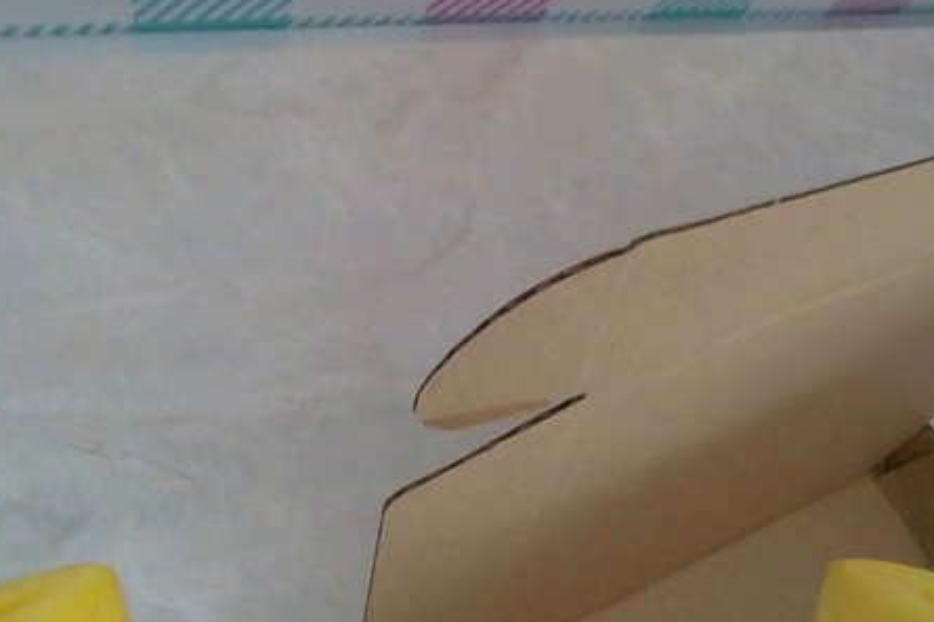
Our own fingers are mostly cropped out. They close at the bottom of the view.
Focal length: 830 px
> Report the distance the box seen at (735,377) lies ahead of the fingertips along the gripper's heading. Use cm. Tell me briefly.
Around 13.3 centimeters forward.
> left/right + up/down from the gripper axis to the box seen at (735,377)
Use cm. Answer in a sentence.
It's 7.7 centimeters right and 5.2 centimeters down in the gripper's frame.
